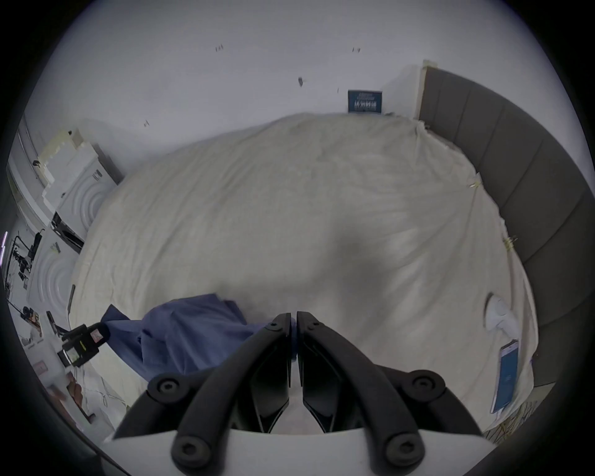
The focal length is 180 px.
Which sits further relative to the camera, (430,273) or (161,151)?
(161,151)

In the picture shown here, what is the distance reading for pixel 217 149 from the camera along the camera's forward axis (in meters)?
0.65

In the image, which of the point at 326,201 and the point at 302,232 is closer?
the point at 302,232

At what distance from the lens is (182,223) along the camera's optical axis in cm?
41.4

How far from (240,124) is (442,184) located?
0.95 m

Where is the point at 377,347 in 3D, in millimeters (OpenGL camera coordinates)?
(120, -164, -214)

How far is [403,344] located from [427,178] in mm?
394

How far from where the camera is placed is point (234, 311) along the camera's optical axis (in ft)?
0.87

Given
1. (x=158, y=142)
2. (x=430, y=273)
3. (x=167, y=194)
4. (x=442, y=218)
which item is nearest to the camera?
(x=430, y=273)

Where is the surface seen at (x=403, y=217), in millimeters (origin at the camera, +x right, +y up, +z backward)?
(215, 44, -317)

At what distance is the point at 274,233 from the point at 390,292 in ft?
0.79

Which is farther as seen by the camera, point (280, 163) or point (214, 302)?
point (280, 163)

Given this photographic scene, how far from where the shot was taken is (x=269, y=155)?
522mm

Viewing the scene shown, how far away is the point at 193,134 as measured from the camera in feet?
2.68

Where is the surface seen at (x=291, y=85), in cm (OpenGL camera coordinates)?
(-3.0, 72.7, -62.7)

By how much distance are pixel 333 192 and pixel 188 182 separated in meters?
0.50

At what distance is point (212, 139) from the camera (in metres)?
0.76

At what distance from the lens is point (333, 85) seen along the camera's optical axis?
2.027ft

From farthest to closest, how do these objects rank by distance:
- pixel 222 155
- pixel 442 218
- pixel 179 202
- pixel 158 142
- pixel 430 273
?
pixel 158 142 > pixel 222 155 > pixel 179 202 > pixel 442 218 > pixel 430 273

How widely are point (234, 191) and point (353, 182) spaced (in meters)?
0.31

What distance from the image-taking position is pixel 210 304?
0.25m

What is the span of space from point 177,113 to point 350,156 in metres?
1.00

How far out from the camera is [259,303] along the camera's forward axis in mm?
282
